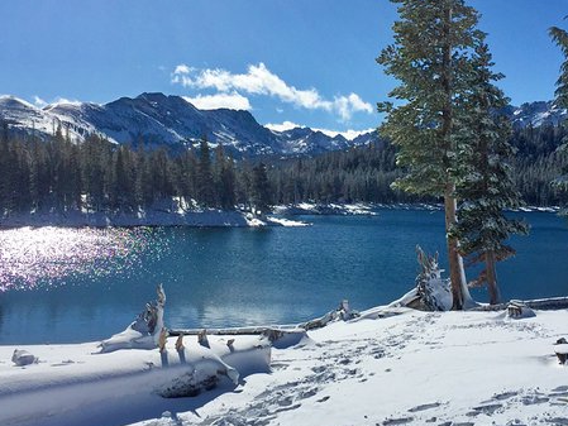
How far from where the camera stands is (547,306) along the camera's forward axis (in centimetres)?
2048

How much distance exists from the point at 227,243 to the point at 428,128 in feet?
185

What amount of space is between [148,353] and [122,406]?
1618 millimetres

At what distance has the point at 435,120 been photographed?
69.2ft

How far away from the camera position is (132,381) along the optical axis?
34.2ft

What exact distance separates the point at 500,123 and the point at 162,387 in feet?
58.3

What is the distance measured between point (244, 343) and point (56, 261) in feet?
153

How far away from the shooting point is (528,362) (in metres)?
10.2

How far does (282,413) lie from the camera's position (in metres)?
9.46

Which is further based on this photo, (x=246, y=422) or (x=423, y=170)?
(x=423, y=170)

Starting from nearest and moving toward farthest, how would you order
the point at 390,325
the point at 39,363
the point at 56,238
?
the point at 39,363, the point at 390,325, the point at 56,238

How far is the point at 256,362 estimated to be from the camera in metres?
13.2

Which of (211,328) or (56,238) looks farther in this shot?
(56,238)

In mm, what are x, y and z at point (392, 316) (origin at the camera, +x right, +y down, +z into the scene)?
(4109, 3887, 20077)

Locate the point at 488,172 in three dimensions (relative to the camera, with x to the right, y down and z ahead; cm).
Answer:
(864, -171, 2212)

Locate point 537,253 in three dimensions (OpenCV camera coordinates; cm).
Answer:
(3083, 491, 6392)

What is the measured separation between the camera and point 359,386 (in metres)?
10.4

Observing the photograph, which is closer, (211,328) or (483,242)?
(483,242)

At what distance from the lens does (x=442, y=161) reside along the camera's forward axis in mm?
20649

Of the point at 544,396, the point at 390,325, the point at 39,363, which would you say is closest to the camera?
the point at 544,396

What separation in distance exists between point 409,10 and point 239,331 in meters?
14.5

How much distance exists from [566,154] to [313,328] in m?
13.8

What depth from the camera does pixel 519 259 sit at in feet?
189
